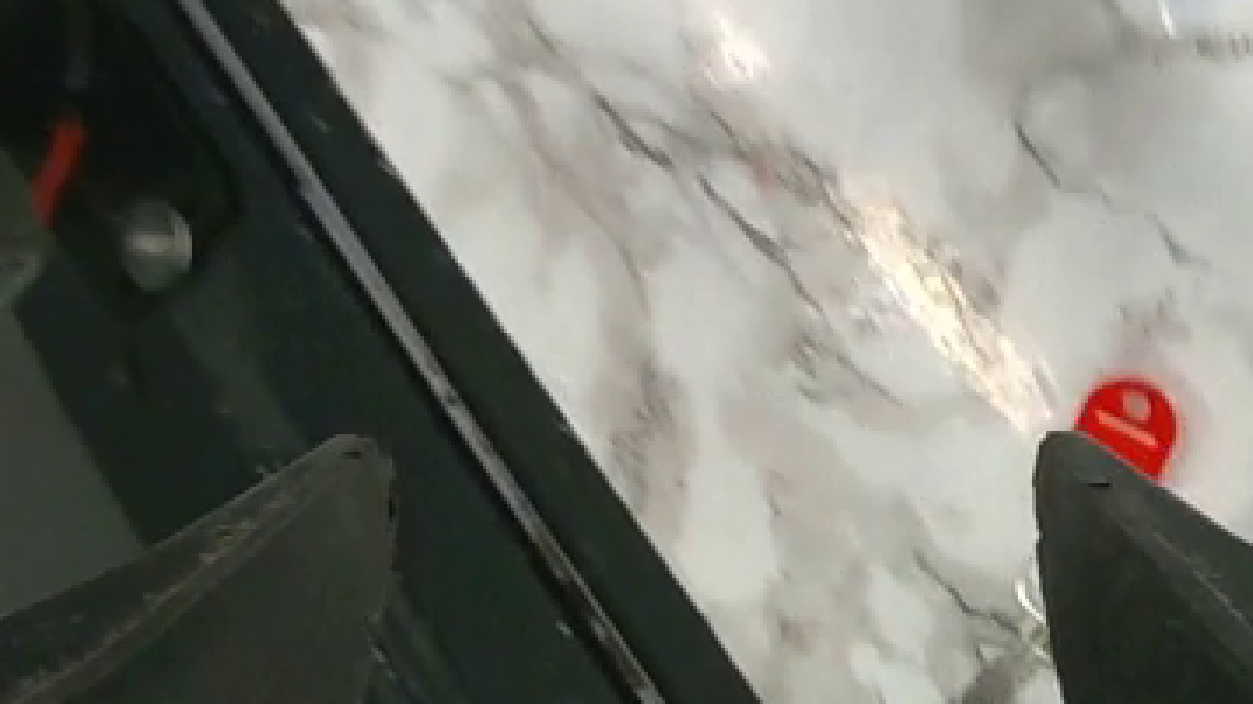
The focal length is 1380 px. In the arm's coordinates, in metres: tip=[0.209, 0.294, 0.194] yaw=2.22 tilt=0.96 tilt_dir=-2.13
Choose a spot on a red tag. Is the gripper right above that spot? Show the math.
Red tag: pixel (1128, 418)
Going straight down, the gripper lands at: (1101, 365)
Error right in the image ≈ 0.006 m
Error up in the image ≈ -0.012 m
Image right, in the arm's axes = (cos(yaw), sin(yaw)) = (cos(2.22), sin(2.22)) = (-0.605, 0.797)
Image up, in the arm's axes = (-sin(yaw), cos(yaw)) = (-0.797, -0.605)
Move = error right · image right + error up · image up = 0.006 · (-0.605, 0.797) + (-0.012) · (-0.797, -0.605) = (0.006, 0.012) m
Target = tip + move = (0.209, 0.294) + (0.006, 0.012) = (0.215, 0.306) m
Distance to move = √(0.006² + 0.012²) = 0.013 m
Lined up (within 0.02 m)? 0.013 < 0.02, so yes
